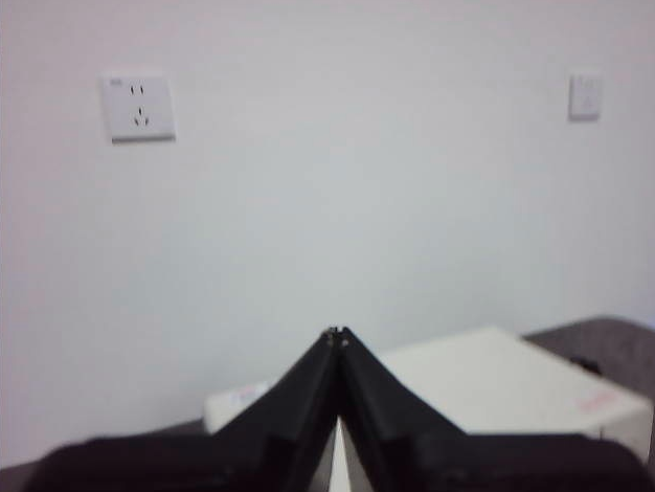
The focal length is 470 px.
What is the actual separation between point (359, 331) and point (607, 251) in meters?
0.60

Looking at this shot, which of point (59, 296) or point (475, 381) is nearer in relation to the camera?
point (475, 381)

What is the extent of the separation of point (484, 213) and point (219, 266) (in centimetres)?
50.6

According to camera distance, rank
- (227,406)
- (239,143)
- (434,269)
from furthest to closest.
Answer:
(434,269), (239,143), (227,406)

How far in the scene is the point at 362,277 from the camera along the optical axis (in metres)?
0.84

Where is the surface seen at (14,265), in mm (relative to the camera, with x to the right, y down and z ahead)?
(-425, 26, 656)

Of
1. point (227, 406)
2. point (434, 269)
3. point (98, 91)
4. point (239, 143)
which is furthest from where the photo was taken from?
point (434, 269)

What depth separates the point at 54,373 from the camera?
70.3 cm

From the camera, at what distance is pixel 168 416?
2.543 feet

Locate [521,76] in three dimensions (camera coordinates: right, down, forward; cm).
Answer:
(36.1, -31.4, 88.1)

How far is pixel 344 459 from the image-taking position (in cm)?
36.2

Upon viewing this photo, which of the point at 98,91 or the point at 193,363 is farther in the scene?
the point at 193,363

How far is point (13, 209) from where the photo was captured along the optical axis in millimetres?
643

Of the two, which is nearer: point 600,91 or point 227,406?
point 227,406

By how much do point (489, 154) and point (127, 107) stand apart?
62.0cm

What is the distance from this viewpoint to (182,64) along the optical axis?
67.9cm

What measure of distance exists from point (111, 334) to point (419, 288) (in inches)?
20.63

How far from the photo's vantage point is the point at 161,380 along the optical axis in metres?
0.76

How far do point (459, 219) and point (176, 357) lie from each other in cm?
55.4

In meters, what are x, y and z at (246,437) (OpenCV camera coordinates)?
(-0.013, 0.030, 0.074)

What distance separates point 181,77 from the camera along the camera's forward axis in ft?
2.23

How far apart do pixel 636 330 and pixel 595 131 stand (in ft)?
1.39

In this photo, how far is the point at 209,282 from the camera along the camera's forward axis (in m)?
0.75
